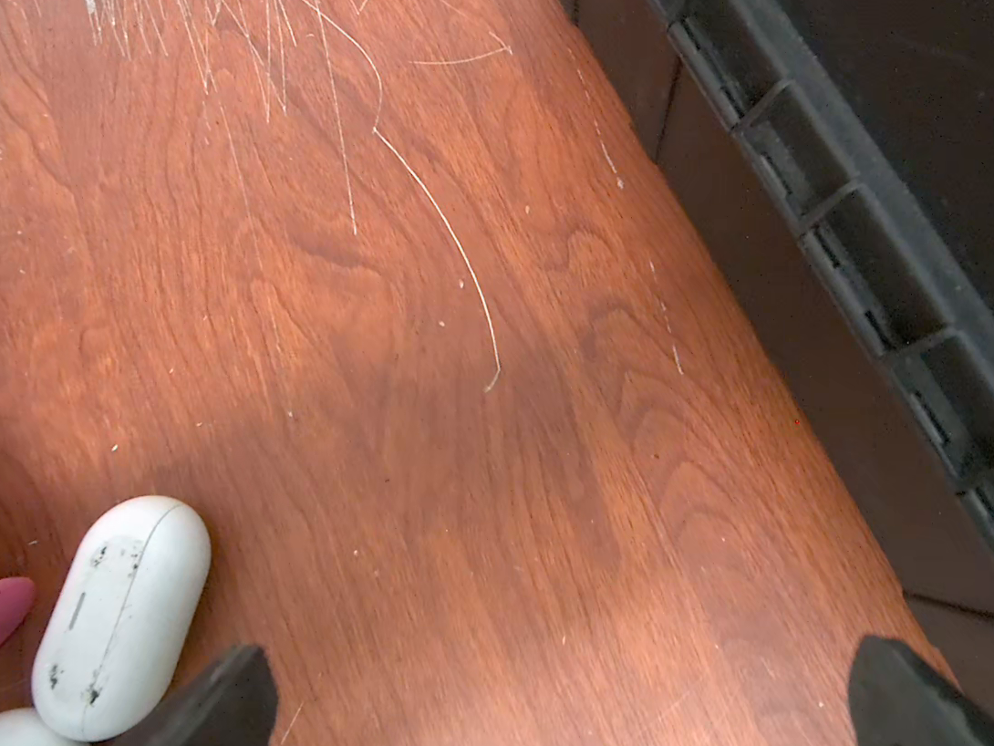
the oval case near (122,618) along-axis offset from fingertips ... 2.6 in
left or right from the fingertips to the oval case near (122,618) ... left
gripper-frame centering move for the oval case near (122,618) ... 5.4 in left; 2.6 in down
